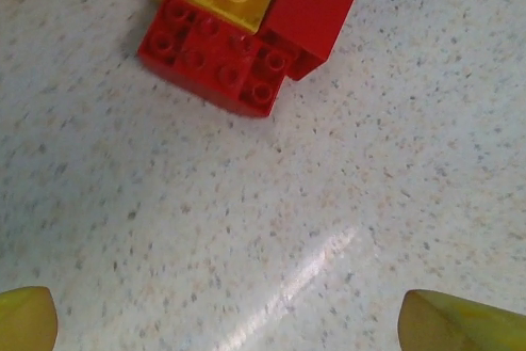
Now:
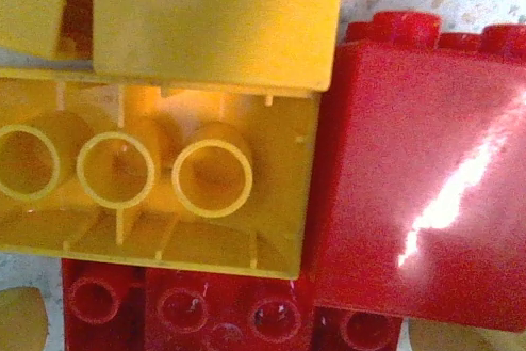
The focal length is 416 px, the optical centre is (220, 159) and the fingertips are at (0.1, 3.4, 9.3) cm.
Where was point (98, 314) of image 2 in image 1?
[175, 16]
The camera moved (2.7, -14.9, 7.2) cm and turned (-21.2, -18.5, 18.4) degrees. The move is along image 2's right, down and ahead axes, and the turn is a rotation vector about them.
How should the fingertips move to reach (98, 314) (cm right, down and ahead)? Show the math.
Same point in image 1: (175, 16)
Lens distortion: small
With the camera's turn undone = (175, 16) rotated by (21.2, 18.5, -18.4) degrees = (233, -185)
Parallax in y = -185 - 314 = -499 px
Pixels from centre = -185 - 159 = -344 px
Depth = (focal length * move down - pixels from centre * move ahead) / parallax = (416 * (-14.9) - (-344) * 7.2) / (-499) = (-6198.4 - (-2476.8)) / (-499) = -3721.6 / (-499) = 7.5 cm
Right of the camera = (x - centre x) * depth / focal length = (98 - 220) * 7.5 / 416 = -2.2 cm
Down from the camera = (y - centre y) * depth / focal length = (314 - 159) * 7.5 / 416 = 2.8 cm
Offset = (right, down, depth) - fingertips = (-2.2, 2.8, 7.5) - (0.1, 3.4, 9.3) = (-2.3, -0.6, -1.8) cm
Between the fingers? maybe
